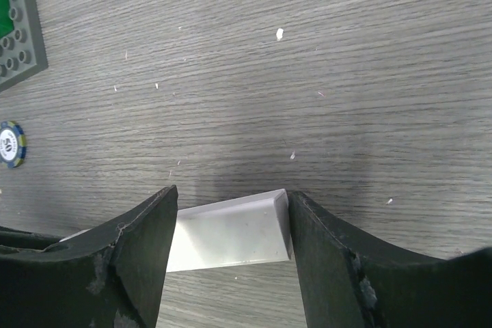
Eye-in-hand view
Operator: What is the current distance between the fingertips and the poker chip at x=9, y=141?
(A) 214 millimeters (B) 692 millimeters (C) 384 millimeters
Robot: A
